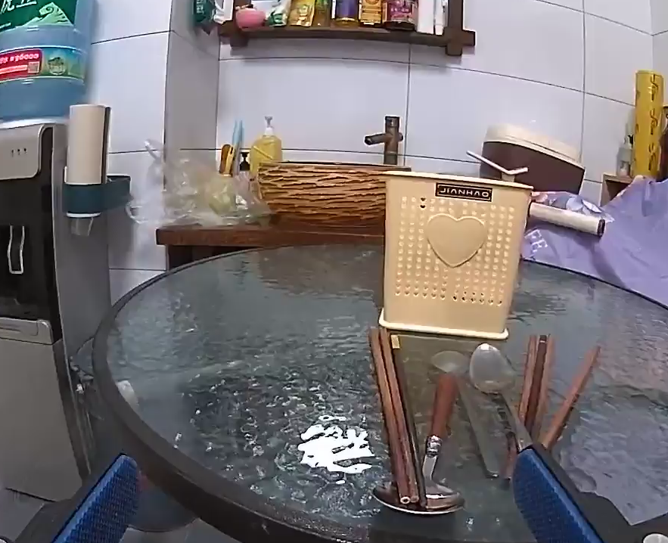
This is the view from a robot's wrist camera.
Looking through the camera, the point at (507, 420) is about 30.1 cm away.
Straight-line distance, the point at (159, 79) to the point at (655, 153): 140.9 cm.
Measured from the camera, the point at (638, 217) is 106.3 cm away.
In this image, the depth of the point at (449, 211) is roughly 42.3 cm.
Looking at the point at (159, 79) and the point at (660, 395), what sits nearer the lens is the point at (660, 395).
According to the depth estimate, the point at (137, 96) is 100.2 cm from the camera.
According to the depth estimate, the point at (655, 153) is 115.1 cm from the camera.
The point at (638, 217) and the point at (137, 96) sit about 132.3 cm from each other.
